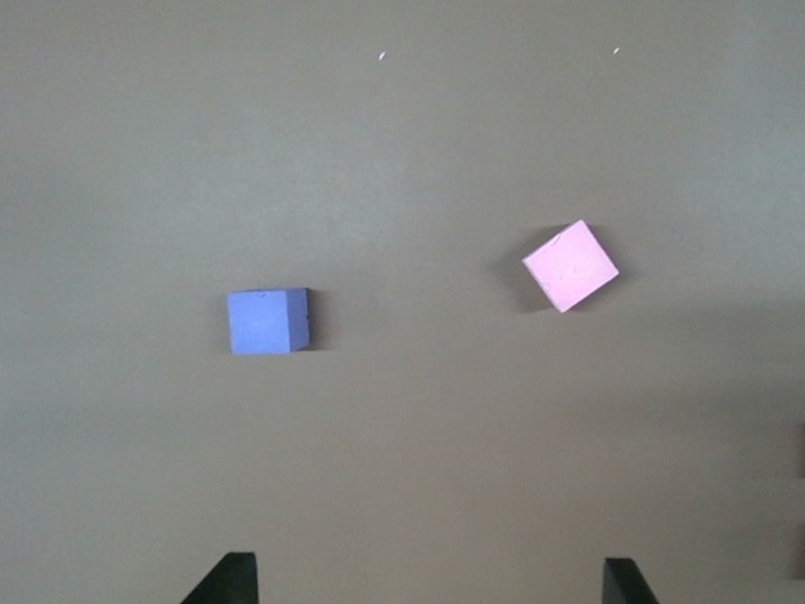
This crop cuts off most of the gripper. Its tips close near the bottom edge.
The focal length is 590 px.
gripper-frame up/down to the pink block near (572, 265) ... 5 inches up.
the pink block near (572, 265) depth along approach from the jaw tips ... 15 inches.
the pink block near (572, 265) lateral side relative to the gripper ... Right.
